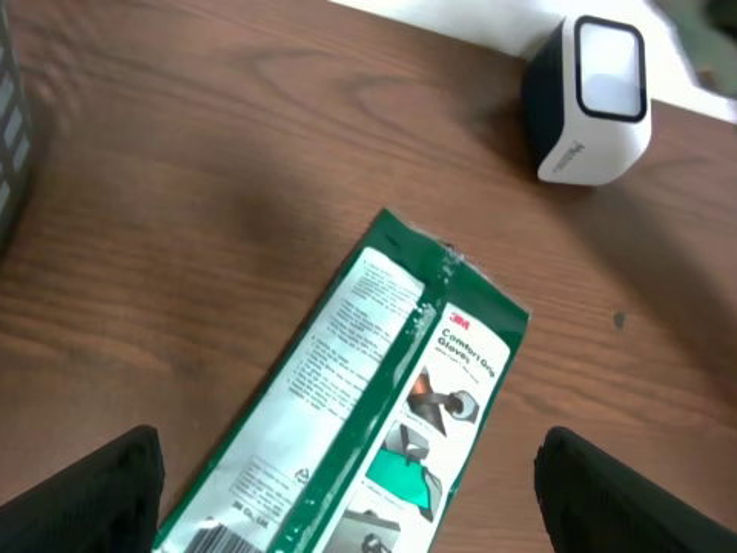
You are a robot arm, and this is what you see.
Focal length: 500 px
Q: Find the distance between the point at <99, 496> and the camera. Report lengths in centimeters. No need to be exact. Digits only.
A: 8
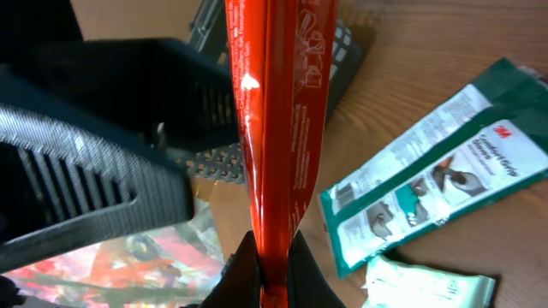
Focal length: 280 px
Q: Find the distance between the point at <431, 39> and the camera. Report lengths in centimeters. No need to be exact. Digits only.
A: 39
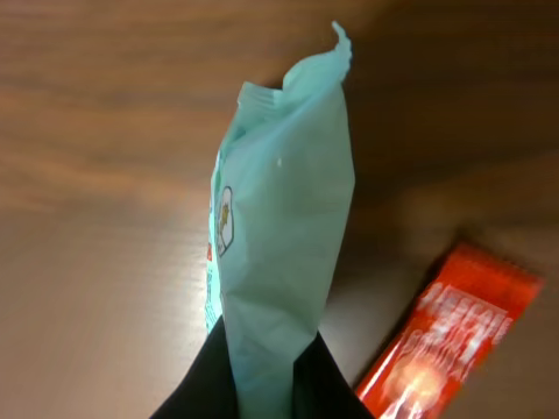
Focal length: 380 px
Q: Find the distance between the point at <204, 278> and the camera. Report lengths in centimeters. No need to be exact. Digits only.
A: 16
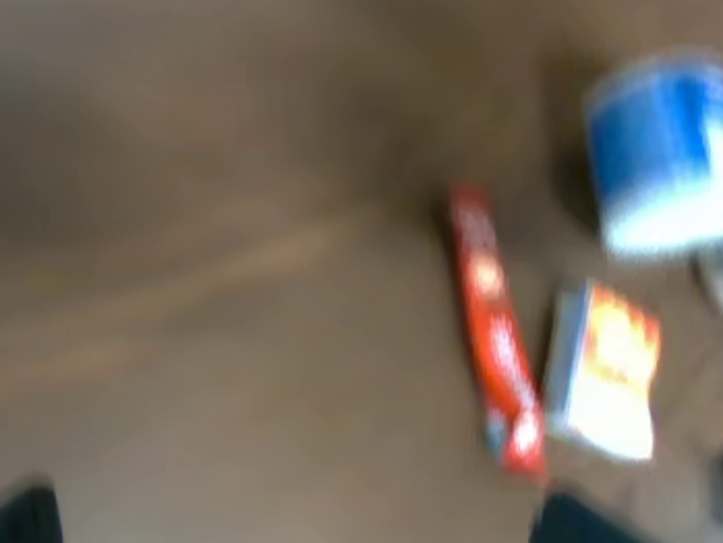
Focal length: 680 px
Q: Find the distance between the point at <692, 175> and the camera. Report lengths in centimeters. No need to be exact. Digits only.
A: 36
